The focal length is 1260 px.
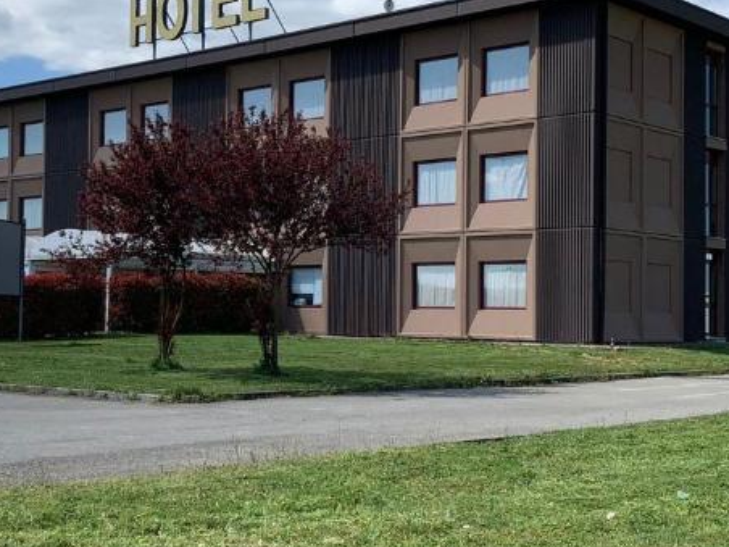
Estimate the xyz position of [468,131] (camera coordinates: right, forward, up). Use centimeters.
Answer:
(304, 3749, 419)

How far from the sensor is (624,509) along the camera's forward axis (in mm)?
7454

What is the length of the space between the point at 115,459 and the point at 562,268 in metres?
26.2

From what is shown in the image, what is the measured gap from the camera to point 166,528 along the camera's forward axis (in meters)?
6.76

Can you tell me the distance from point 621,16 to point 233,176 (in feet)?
59.6

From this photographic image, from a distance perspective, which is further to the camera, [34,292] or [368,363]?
[34,292]

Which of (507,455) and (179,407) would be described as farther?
(179,407)

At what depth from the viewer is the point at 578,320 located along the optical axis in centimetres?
3501

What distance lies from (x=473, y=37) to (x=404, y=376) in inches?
724

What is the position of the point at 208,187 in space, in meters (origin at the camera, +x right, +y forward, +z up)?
(-2.70, 21.70, 1.48)

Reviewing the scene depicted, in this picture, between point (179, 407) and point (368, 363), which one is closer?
point (179, 407)

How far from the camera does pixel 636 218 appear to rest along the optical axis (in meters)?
36.8

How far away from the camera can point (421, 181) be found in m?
38.7

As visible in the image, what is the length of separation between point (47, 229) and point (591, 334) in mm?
23973

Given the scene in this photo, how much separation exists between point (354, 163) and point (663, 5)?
16.4 m

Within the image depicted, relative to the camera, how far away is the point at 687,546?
6448 mm

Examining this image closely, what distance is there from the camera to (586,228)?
3487 cm

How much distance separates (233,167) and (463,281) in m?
16.8

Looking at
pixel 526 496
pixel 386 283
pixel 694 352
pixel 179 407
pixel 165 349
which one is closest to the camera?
pixel 526 496

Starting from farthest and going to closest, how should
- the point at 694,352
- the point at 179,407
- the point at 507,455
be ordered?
the point at 694,352 > the point at 179,407 > the point at 507,455

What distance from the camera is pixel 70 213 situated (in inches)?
1897

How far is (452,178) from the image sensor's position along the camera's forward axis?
3805 cm

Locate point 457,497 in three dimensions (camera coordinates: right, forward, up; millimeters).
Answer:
(572, 7884, -1394)
